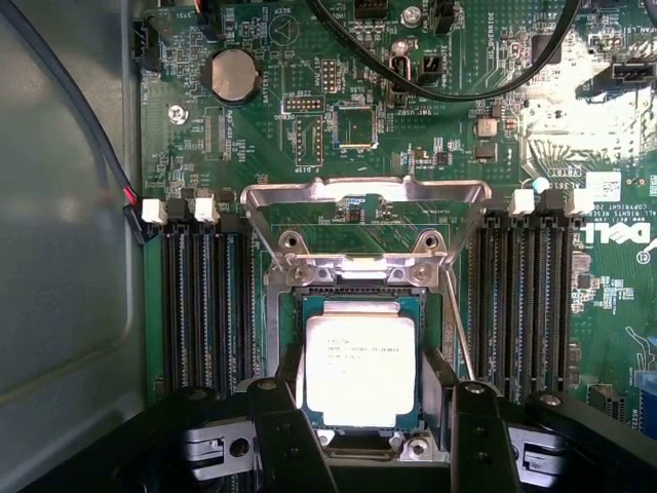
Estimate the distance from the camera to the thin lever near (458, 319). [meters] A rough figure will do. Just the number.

0.16

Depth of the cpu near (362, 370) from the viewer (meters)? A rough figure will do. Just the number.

0.15

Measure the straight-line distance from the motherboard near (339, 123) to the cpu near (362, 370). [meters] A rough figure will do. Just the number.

0.10

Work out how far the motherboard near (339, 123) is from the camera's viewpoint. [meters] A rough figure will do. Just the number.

0.16

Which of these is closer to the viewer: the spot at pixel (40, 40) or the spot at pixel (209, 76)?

spot at pixel (40, 40)

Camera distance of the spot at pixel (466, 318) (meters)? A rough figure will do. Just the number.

0.16

